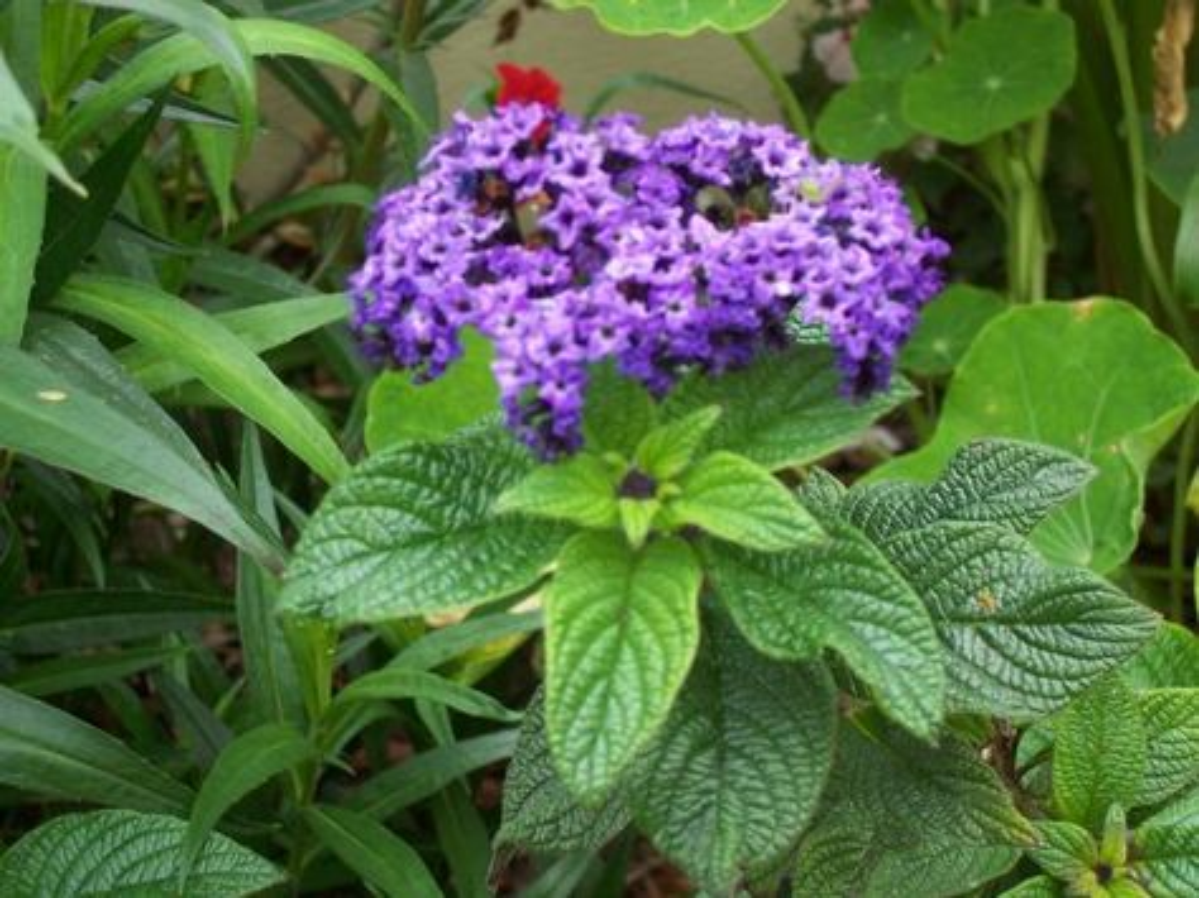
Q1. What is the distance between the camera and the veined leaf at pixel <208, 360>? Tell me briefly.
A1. The depth is 58.0 centimeters.

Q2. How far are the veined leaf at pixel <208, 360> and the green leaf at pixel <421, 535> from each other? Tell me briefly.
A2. I'd say 11.6 centimeters.

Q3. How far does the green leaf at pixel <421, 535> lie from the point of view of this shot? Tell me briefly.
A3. The green leaf at pixel <421, 535> sits about 47.9 centimeters away.

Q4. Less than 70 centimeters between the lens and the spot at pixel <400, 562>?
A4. Yes.

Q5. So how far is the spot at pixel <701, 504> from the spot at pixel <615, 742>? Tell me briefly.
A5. Somewhere around 4.3 centimeters.

